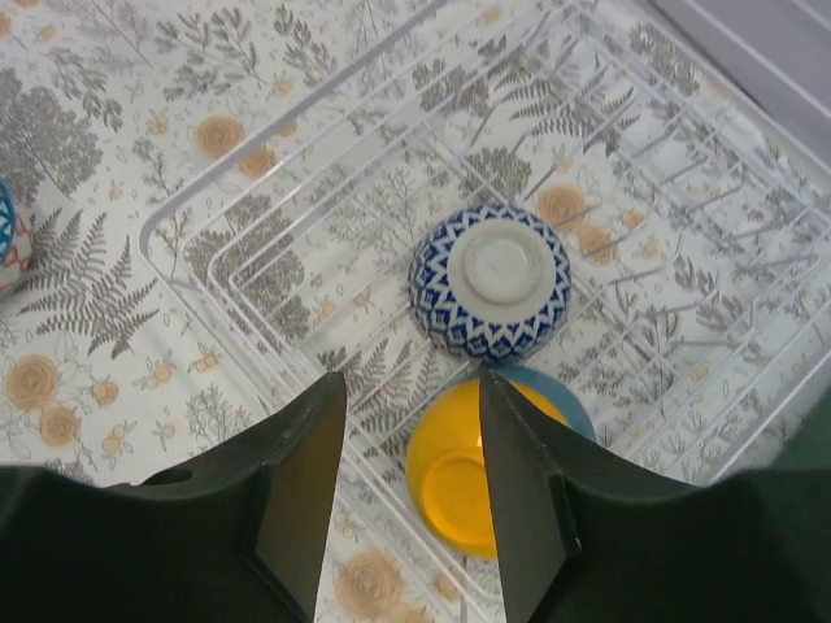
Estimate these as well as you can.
**Can you tell me whether the rack at [552, 110] or the yellow bowl at [446, 460] is closer to the gripper's fingertips?**
the yellow bowl

**Picture-wise, does getting the blue-patterned bowl at [488, 275] to the yellow bowl at [446, 460] require moving it down or up?**
down

**Moving right, would the blue-patterned bowl at [488, 275] be retreating from the gripper? (yes/no)**
yes

**Assess: does a 6 cm forward motion of the gripper leave the fingertips short of the blue-patterned bowl at [488, 275]? (yes/no)**
yes

